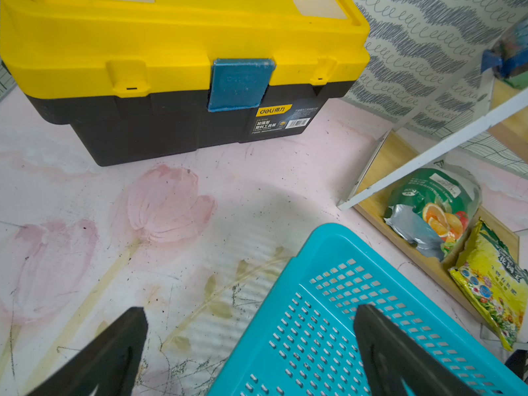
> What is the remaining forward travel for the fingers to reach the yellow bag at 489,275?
16.9 cm
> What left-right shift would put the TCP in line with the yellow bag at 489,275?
right 34.0 cm
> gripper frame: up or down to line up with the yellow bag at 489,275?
down
